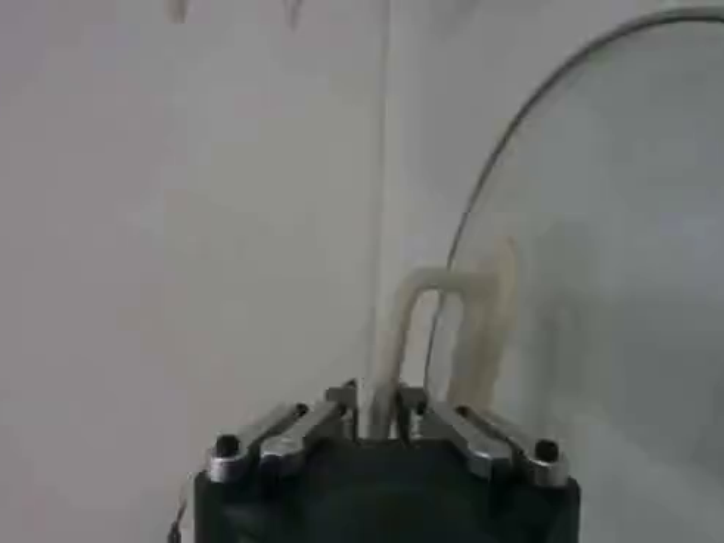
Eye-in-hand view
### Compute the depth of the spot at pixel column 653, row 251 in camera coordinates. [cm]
Depth: 18 cm.

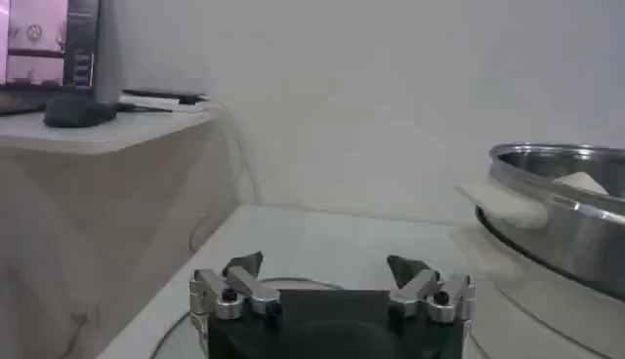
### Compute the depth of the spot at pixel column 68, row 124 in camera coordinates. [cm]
Depth: 43 cm.

